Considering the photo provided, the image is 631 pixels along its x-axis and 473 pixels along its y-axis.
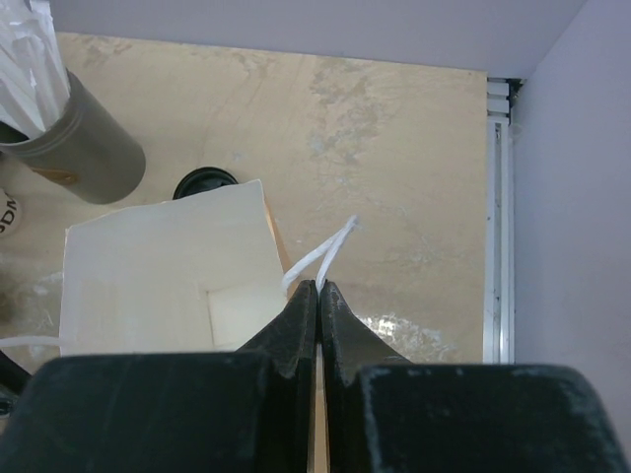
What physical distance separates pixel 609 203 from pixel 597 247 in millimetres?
42

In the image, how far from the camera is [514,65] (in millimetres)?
543

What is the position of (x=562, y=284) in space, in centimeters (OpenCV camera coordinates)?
(25.0, 4.4, 40.2)

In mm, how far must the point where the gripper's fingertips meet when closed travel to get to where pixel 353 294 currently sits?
332

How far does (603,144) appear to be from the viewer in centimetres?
37.4

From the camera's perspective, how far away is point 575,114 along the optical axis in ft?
1.408

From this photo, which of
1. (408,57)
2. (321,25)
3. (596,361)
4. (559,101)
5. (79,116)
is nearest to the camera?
(596,361)

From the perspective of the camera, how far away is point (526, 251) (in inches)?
18.94

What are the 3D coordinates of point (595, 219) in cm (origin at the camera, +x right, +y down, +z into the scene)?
(26.2, -2.2, 37.0)

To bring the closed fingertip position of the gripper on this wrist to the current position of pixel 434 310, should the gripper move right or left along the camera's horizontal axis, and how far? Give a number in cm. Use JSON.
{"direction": "right", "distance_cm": 13.6}

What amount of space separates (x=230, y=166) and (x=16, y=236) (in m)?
0.293

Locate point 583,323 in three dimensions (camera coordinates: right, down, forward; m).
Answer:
(0.244, 0.076, 0.360)

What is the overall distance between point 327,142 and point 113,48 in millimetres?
363

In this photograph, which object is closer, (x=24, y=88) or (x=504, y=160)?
(x=24, y=88)

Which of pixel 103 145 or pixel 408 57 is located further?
pixel 408 57

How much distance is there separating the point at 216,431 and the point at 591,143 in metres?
0.475

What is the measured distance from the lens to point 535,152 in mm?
503

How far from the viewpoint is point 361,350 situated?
0.081 metres

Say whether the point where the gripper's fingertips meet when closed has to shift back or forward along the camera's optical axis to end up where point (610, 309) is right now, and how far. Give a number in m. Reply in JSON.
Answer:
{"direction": "forward", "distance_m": 0.181}

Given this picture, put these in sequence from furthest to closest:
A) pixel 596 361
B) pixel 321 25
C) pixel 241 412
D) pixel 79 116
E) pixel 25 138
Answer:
pixel 321 25 → pixel 25 138 → pixel 79 116 → pixel 596 361 → pixel 241 412

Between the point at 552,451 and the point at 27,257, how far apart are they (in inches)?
24.09

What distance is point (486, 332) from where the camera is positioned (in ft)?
1.522

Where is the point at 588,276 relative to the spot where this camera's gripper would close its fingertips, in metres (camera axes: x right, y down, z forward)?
(0.254, 0.014, 0.216)

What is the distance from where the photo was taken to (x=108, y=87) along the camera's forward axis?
22.14 inches

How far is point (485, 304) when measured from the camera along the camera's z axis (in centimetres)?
47.3

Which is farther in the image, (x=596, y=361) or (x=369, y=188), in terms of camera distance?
(x=369, y=188)
